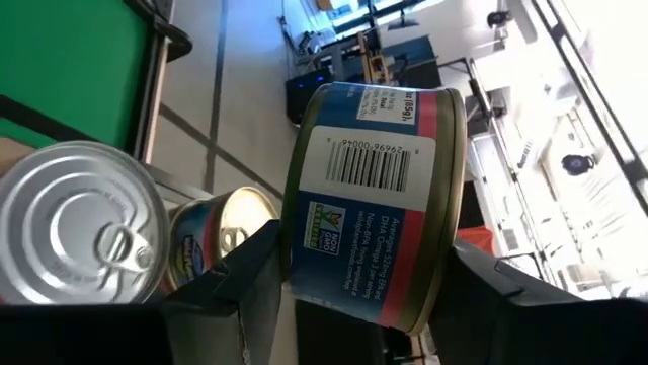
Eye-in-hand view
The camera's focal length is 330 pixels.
Operator: Suppose a fan blew on the pull-tab lid at (84, 221) from the side that faces away from the centre of the picture. Which way would it get pushed, right or left?
Robot: Right.
Operator: Which way should the gripper drift, right or left, to bump into the gold-lidded tin at (215, 223)?
Robot: Left.
